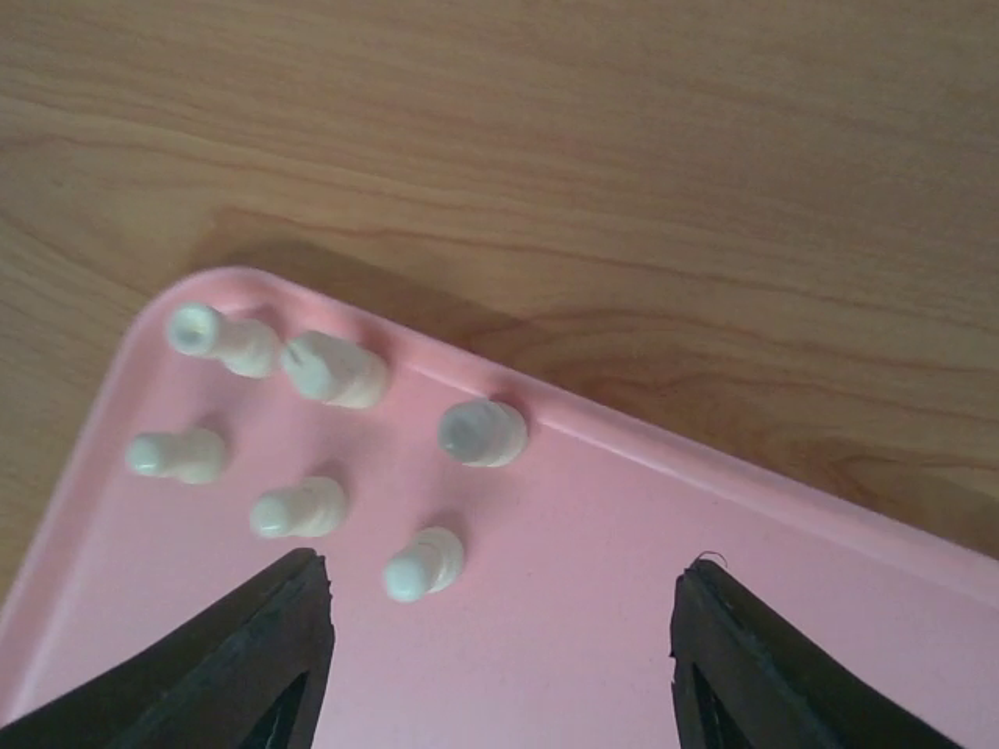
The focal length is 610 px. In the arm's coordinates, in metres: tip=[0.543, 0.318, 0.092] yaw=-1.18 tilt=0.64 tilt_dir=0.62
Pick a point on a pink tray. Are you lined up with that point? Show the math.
Pink tray: pixel (542, 651)
Going straight down, the gripper lands at: (549, 546)
Error right in the image ≈ -0.003 m
Error up in the image ≈ -0.026 m
Image right, in the arm's axes = (cos(yaw), sin(yaw)) = (cos(-1.18), sin(-1.18)) = (0.381, -0.925)
Image up, in the arm's axes = (-sin(yaw), cos(yaw)) = (0.925, 0.381)
Move = error right × image right + error up × image up = -0.003 × (0.381, -0.925) + (-0.026) × (0.925, 0.381) = (-0.025, -0.007) m
Goal = tip + move = (0.543, 0.318) + (-0.025, -0.007) = (0.518, 0.311) m
Distance to move = √((-0.025)² + (-0.007)²) = 0.026 m
Lined up (within 0.02 m)? 0.026 ≥ 0.02, so no
